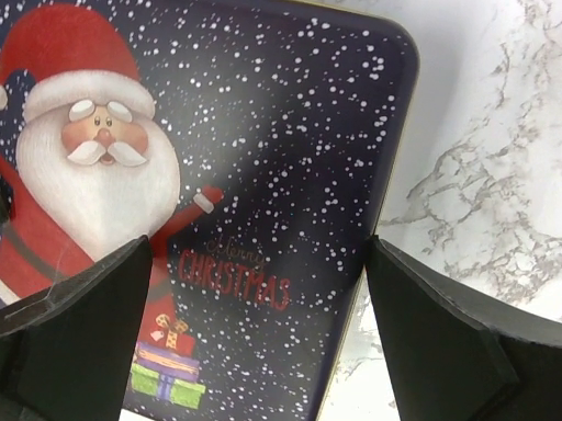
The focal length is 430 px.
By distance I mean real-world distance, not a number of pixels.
> Based on this photo, what's the distance between pixel (561,110) and pixel (557,132)?
Approximately 0.009 meters.
> Is the distance from the camera to pixel (551,364) smaller than the distance from the camera to pixel (561,110)?
Yes.
> What is the distance between pixel (255,1) and pixel (335,202), measured point to point?
Approximately 0.066 meters.
> What's the depth of pixel (557,132) in this frame?
Approximately 0.174 meters.
> Which is the more faraway one, pixel (406,165) or pixel (335,202)?
Pixel (406,165).
> How far is pixel (255,1) from where the picture was taken?
Approximately 0.125 meters.
> Say the depth of pixel (213,116).
Approximately 0.137 meters.
